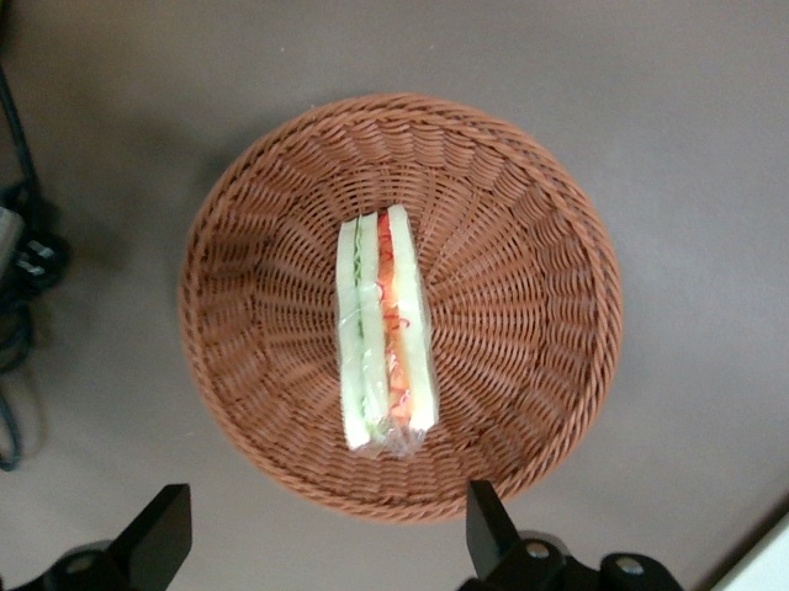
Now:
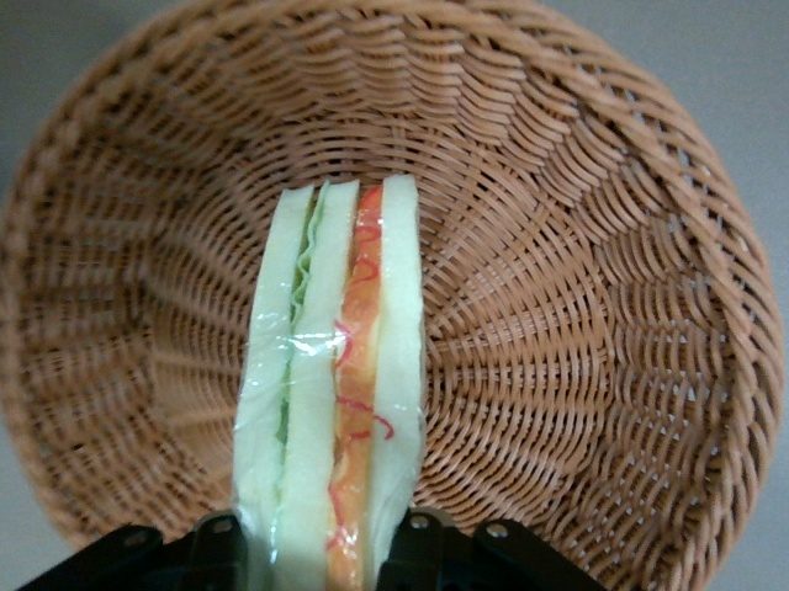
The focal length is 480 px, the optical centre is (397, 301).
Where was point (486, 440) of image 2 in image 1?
[479, 337]
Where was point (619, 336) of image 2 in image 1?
[538, 256]
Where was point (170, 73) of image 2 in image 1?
[261, 173]
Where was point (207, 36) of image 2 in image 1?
[280, 150]
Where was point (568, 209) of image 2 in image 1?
[489, 191]
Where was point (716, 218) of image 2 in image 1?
[555, 179]
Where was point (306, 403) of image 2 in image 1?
[374, 314]
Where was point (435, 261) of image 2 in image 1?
[422, 238]
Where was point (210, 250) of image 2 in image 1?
[290, 265]
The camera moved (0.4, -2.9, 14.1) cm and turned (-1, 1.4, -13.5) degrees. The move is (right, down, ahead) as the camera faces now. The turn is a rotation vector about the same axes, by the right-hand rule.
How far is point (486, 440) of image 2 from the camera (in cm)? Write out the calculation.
In image 1: (479, 337)
Lens distortion: small
With the camera's turn undone = (479, 337) rotated by (1, -1.4, 13.5) degrees = (457, 345)
Disparity in y = 345 - 440 = -95 px
Pixels from centre = 345 - 301 = 44 px
Depth = (focal length × move down - pixels from centre × move ahead) / disparity = (480 × (-2.9) - 44 × 14.1) / (-95) = (-1392 - 620.4) / (-95) = -2012.4 / (-95) = 21.2 cm
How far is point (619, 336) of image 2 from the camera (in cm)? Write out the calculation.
In image 1: (538, 256)
Lens distortion: small
With the camera's turn undone = (538, 256) rotated by (1, -1.4, 13.5) degrees = (533, 281)
Disparity in x = 533 - 619 = -86 px
Pixels from centre = 533 - 397 = 136 px
Depth = (focal length × move right - pixels from centre × move ahead) / disparity = (480 × 0.4 - 136 × 14.1) / (-86) = (192 - 1917.6) / (-86) = -1725.6 / (-86) = 20.1 cm
